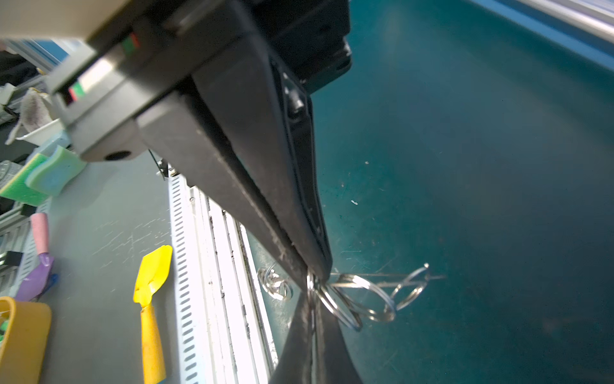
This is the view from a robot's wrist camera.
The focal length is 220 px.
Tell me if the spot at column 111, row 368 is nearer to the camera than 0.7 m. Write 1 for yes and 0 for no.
1
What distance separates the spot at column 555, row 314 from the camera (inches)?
10.2
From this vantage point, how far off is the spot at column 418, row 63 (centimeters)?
49.4
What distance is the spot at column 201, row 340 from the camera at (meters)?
0.337
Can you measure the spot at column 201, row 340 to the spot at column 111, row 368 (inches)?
6.3
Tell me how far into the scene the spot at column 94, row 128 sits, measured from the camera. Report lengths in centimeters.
6.5
